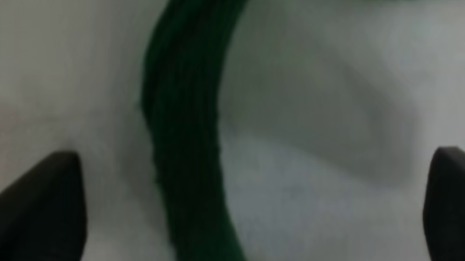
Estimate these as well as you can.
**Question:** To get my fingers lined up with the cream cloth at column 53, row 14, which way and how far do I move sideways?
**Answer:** 4.6 cm left

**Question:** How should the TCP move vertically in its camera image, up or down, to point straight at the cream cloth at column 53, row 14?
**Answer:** up

